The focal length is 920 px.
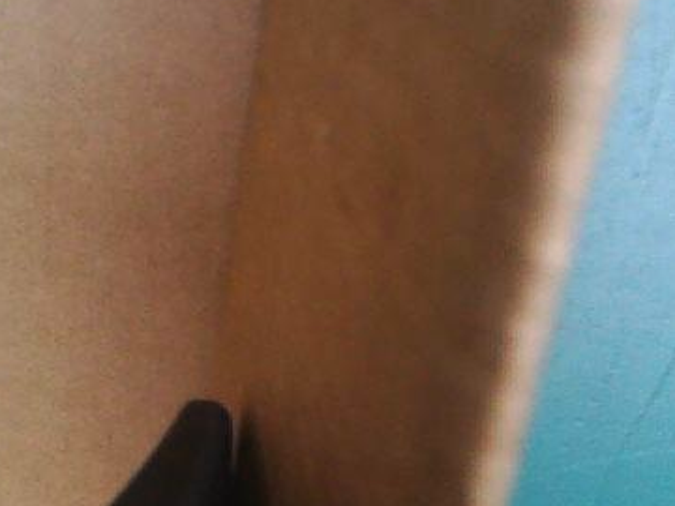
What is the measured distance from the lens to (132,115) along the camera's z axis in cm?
17.1

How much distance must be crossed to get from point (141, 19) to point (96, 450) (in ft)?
0.288

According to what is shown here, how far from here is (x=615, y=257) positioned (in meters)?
0.182

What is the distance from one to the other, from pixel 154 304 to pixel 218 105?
41 millimetres

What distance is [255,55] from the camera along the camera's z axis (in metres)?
0.165

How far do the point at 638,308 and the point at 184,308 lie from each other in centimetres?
8.8

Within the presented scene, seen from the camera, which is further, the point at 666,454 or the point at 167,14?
the point at 666,454

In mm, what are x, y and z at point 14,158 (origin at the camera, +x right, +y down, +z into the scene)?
(-62, -18, 173)

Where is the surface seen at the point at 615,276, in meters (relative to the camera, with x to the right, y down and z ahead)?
(0.053, 0.004, 0.183)

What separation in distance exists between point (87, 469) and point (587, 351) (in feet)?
0.342

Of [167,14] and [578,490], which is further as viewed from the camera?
[578,490]

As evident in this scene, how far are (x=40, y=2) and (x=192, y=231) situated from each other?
0.051m

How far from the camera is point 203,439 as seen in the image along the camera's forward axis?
0.346 feet

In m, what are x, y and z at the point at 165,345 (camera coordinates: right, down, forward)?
(-0.034, 0.019, 0.184)

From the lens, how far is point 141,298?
181 millimetres

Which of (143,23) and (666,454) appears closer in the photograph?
(143,23)

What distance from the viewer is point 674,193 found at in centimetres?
17.9

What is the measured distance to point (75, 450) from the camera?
190 mm

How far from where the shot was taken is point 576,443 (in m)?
0.193

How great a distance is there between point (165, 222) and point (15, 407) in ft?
0.168

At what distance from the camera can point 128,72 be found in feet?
0.554
